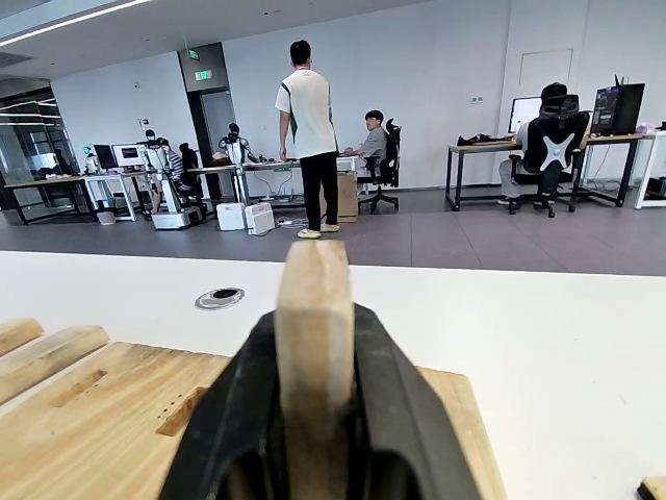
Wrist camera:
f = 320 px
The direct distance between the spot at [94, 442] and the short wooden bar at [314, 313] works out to 20.1 cm.
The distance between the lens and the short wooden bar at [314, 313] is 5.7 cm.
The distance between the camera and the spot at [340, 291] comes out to 6.2 cm.
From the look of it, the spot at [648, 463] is 16.1 cm from the camera.
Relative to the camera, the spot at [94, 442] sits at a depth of 18.0 cm.
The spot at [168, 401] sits 20.3 cm from the camera.
